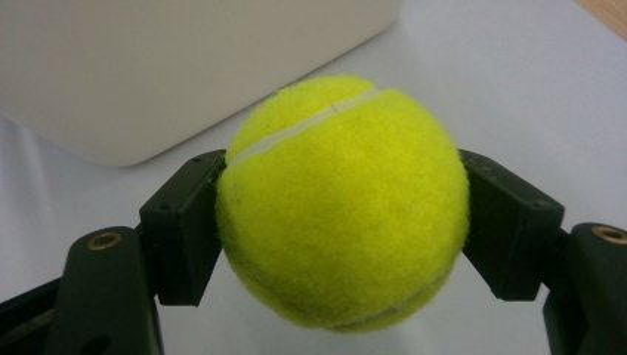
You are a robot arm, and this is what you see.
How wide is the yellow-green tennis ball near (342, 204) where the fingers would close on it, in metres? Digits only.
0.064
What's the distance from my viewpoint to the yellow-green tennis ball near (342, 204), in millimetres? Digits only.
69
